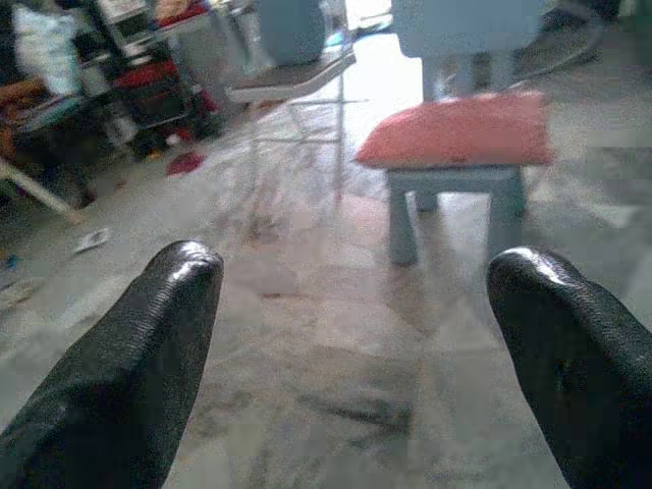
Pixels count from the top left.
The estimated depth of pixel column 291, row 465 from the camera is 82.1cm.
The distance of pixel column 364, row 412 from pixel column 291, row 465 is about 17.6cm.
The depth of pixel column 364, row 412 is 85.6cm.
